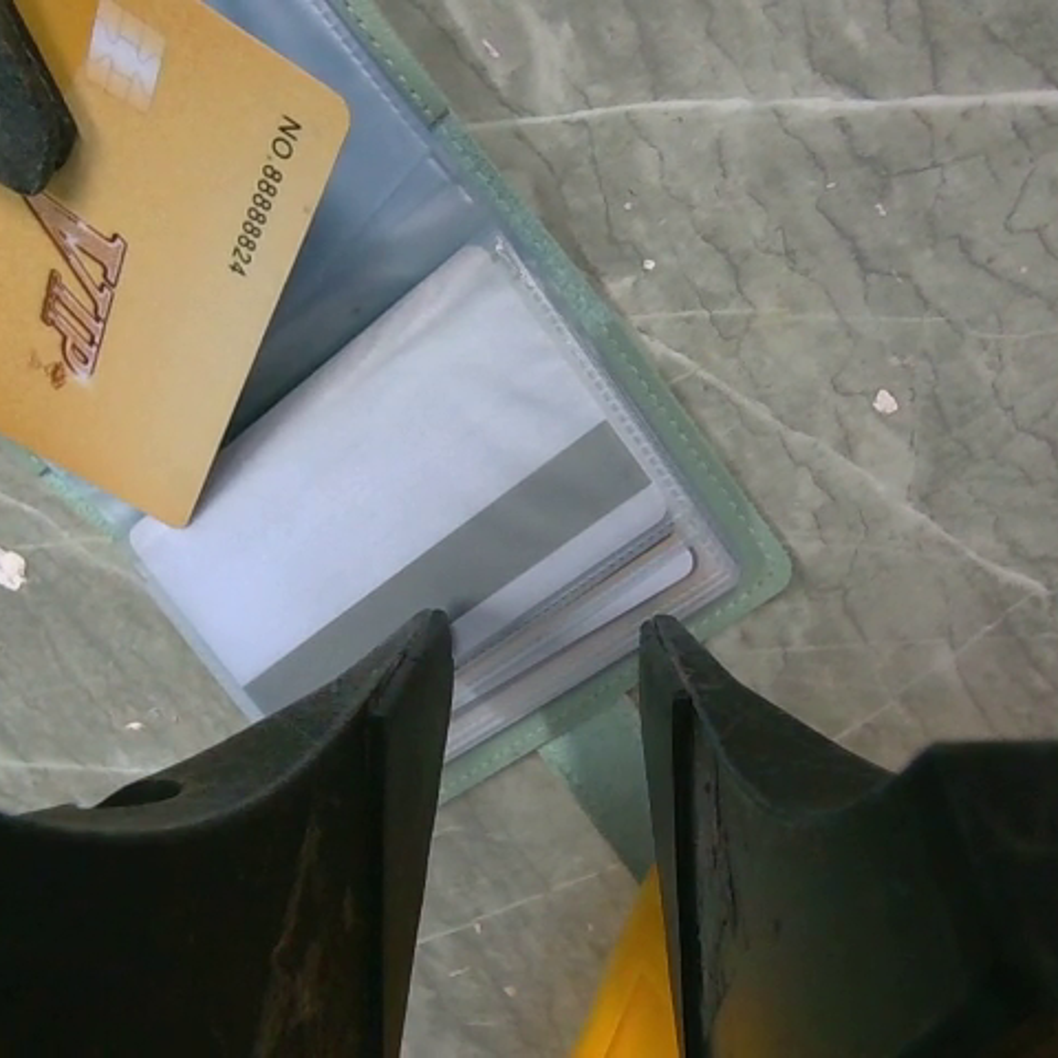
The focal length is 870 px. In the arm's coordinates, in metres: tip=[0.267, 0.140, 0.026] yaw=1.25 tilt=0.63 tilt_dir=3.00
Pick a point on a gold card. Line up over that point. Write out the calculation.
Gold card: pixel (100, 287)
Where the gripper would land: (560, 620)
Error right in the image ≈ -0.066 m
Error up in the image ≈ 0.056 m
Image right, in the arm's axes = (cos(yaw), sin(yaw)) = (cos(1.25), sin(1.25)) = (0.315, 0.949)
Image up, in the arm's axes = (-sin(yaw), cos(yaw)) = (-0.949, 0.315)
Move = error right * image right + error up * image up = -0.066 * (0.315, 0.949) + 0.056 * (-0.949, 0.315) = (-0.074, -0.045) m
Target = tip + move = (0.267, 0.140) + (-0.074, -0.045) = (0.193, 0.095) m
Distance to move = sqrt((-0.074)^2 + (-0.045)^2) = 0.087 m
Lined up already (within 0.02 m)? 0.087 >= 0.02, so no
